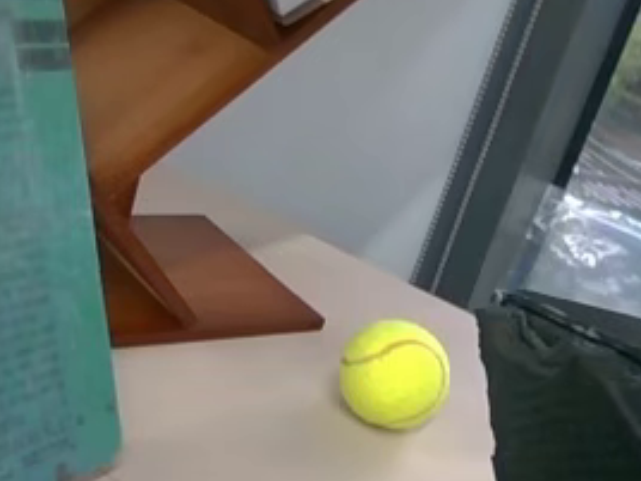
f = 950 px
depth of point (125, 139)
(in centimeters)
50.0
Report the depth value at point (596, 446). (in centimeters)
8.1
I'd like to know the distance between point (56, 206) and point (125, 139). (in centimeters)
11.0
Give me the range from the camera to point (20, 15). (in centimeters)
39.1
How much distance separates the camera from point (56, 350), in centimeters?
39.0
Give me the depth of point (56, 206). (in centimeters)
39.7
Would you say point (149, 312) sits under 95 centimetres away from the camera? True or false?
true
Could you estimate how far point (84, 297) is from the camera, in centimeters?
40.7
